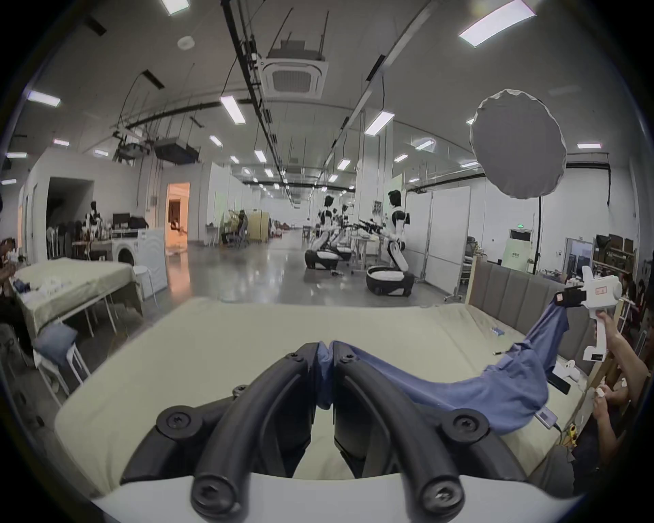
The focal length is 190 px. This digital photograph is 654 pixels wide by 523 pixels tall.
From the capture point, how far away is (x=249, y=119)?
18.639 feet

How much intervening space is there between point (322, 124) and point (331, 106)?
1.00 metres

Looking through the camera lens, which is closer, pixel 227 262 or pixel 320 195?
pixel 227 262

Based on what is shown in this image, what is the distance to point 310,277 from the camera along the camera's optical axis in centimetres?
356.4

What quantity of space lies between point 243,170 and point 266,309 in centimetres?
865.7

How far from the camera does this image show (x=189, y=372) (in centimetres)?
45.4

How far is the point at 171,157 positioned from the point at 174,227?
277.6cm

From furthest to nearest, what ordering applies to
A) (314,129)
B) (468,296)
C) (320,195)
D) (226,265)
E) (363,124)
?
(320,195)
(314,129)
(363,124)
(226,265)
(468,296)

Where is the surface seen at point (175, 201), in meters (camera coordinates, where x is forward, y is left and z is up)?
(5.825, 5.926, 2.416)

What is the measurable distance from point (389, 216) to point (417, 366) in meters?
2.44

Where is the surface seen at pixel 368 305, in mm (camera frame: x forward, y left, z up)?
(2361, -516, -545)

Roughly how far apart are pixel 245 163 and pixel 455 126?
8.77m

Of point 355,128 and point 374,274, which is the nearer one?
point 374,274

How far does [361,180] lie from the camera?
5.99 m

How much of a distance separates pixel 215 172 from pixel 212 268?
4.63m

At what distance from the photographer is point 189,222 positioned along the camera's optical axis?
5.89 meters

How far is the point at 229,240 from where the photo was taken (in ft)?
20.73

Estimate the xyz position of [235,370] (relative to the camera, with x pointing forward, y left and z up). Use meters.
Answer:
(0.519, 0.298, -0.351)

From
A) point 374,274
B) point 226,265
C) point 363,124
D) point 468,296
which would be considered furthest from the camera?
point 363,124

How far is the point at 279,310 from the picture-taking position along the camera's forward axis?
1.02 m

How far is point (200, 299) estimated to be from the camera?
3.343 feet

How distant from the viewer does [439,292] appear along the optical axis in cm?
298.2

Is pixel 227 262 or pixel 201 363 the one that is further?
pixel 227 262
